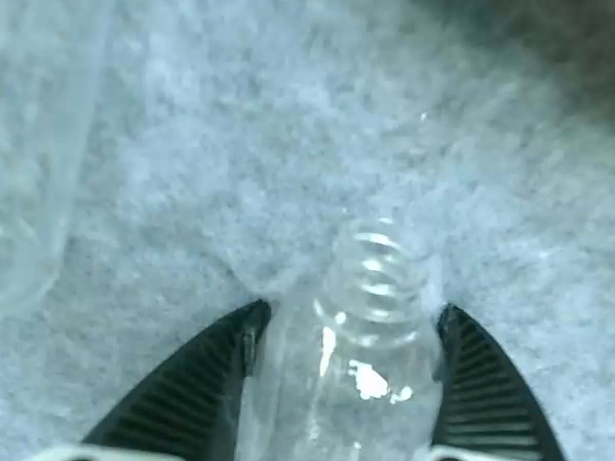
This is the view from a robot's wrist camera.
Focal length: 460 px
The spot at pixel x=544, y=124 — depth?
9.1 centimeters
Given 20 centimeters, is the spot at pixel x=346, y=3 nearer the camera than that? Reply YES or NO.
YES
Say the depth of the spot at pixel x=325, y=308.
11.1 centimeters
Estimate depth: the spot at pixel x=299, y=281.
11.1 centimeters
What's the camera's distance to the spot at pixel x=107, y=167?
9.9 centimeters
